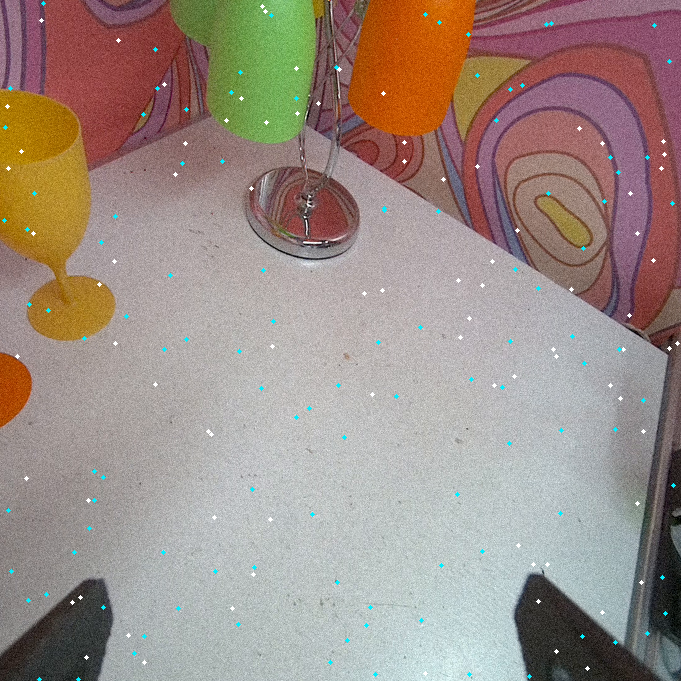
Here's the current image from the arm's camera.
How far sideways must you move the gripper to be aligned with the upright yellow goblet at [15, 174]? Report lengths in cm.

17.5 centimeters left

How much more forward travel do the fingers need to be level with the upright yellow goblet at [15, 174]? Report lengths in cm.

Approximately 21.8 centimeters

